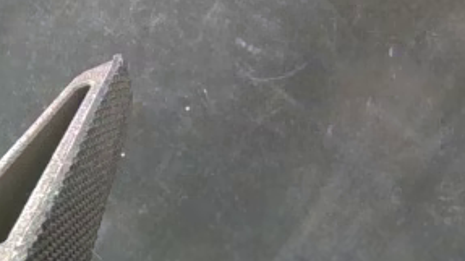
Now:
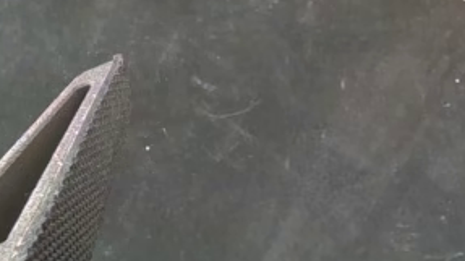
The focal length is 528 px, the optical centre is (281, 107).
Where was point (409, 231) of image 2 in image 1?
[451, 203]
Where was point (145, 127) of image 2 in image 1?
[186, 87]
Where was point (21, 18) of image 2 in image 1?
out of view
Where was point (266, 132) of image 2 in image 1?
[310, 97]
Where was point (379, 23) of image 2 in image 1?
out of view
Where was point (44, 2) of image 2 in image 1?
out of view
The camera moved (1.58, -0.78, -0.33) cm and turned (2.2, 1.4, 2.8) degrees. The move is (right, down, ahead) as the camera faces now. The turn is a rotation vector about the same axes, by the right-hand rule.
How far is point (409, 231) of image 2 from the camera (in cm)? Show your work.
Match in image 1: (451, 203)
Lens distortion: small
Without the rotation = (451, 203) rotated by (-2.2, -1.4, -2.8) degrees = (443, 215)
Shift in x = 443 - 409 = 34 px
Pixels from centre = 443 - 281 = 162 px
Depth = (focal length * move right - pixels from centre * move ahead) / shift = (528 * 1.58 - 162 * (-0.33)) / 34 = (834.24 - (-53.46)) / 34 = 887.7 / 34 = 26.1 cm
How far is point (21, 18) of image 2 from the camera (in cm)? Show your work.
Match in image 1: out of view, so can't triangulate
Estimated depth ≈ 30.1 cm
